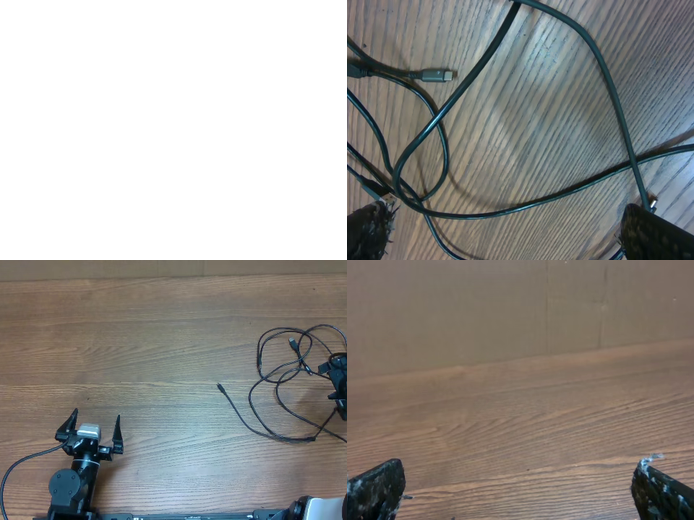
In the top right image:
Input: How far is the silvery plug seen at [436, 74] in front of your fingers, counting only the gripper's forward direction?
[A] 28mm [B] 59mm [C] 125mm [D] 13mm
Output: C
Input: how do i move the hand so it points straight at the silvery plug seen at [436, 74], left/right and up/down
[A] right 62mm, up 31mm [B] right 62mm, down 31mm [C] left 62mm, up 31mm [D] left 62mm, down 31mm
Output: C
